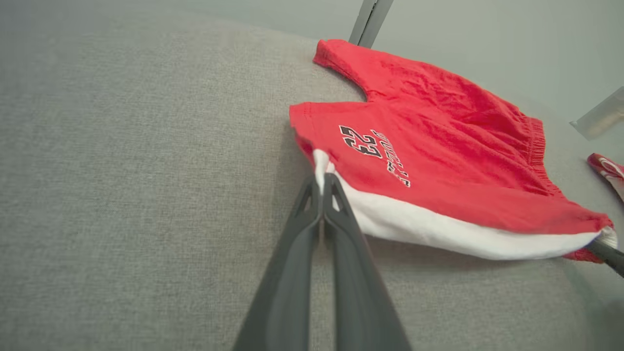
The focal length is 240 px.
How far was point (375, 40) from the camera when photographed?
0.671 meters

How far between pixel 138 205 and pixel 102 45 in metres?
0.197

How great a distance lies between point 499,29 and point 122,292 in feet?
3.119

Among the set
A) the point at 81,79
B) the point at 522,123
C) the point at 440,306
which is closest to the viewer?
the point at 440,306

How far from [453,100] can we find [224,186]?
29.9 centimetres

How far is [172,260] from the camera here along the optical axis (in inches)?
5.50

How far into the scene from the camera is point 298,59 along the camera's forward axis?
0.306 m

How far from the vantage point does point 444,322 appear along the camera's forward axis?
165mm

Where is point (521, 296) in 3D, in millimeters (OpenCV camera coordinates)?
(176, 110, 192)

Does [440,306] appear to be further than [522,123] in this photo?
No

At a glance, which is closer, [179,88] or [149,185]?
[149,185]

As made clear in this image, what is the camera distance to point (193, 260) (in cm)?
14.2

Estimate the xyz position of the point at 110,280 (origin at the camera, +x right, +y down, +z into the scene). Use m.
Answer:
(-0.112, 0.063, 0.126)

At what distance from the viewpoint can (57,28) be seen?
236mm

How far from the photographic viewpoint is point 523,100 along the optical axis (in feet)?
1.542

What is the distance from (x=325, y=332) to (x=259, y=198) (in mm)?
96

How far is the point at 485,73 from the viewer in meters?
0.767

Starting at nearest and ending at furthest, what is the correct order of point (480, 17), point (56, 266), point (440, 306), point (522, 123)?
1. point (56, 266)
2. point (440, 306)
3. point (522, 123)
4. point (480, 17)

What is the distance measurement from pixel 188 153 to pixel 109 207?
0.060 m

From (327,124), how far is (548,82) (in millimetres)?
1053

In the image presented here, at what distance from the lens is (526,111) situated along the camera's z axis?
42.6 cm

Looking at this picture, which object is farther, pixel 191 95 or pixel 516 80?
pixel 516 80

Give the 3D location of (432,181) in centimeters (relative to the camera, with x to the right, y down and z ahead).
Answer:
(9.9, 1.2, 19.6)
